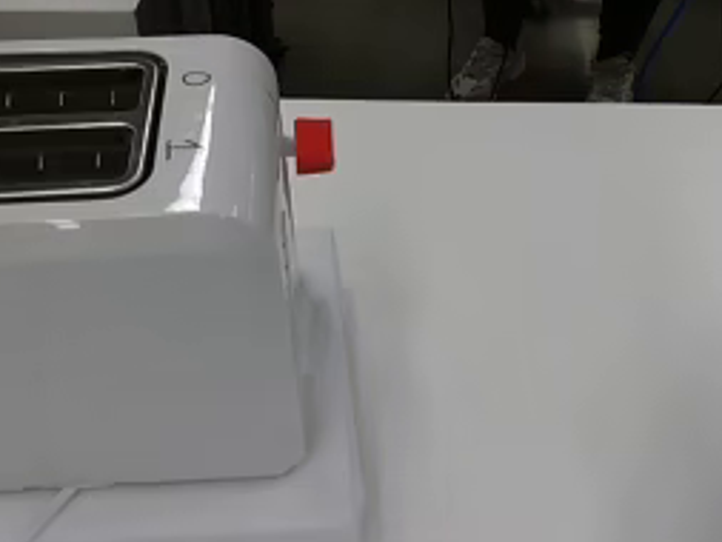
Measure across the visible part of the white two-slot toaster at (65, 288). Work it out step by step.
True size ≈ 21.7 cm
Edge pixels: (54, 44), (74, 483)
Size in pixels = √((74 - 54)² + (483 - 44)²) = 439 px
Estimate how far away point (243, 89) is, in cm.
39.9
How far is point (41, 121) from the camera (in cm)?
38.7
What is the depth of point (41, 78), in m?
0.420
